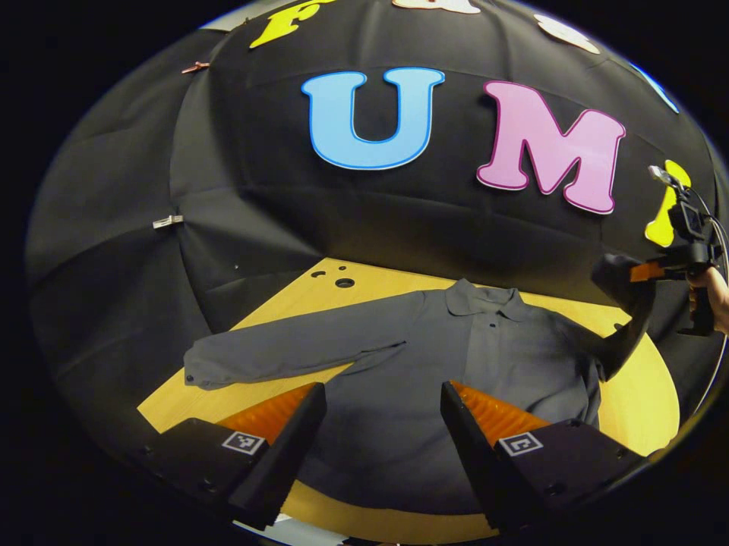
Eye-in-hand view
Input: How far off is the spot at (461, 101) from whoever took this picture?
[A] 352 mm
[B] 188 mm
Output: A
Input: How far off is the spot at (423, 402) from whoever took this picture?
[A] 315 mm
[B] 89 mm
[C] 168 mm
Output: A
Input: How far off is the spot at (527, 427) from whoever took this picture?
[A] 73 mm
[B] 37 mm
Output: A
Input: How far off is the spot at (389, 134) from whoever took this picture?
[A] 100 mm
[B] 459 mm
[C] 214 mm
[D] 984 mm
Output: B
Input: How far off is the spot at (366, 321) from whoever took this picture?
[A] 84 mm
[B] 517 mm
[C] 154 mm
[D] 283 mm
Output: B
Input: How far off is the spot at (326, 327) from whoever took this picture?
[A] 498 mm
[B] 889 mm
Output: A
